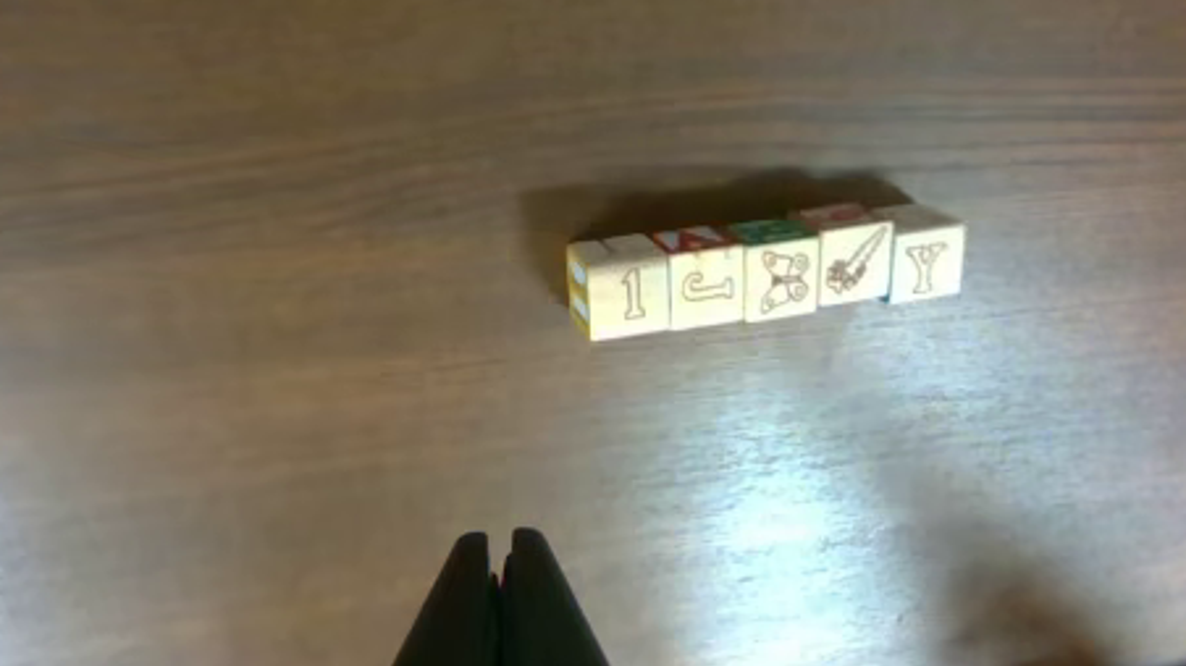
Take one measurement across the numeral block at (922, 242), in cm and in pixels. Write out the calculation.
Physical size ~ 3.6 cm
Edges: (917, 206), (930, 297)
Apparent size = sqrt((930 - 917)**2 + (297 - 206)**2) = 92 px
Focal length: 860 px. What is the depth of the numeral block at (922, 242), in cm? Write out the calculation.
Distance from the camera = focal length * physical size / apparent size = 860 * 3.6 / 92 = 33.7 cm
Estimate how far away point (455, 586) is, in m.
0.079
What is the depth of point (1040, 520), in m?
0.422
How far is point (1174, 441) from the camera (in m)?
0.422
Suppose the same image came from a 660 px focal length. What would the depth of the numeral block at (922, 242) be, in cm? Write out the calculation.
Distance from the camera = focal length * physical size / apparent size = 660 * 3.6 / 92 = 25.8 cm
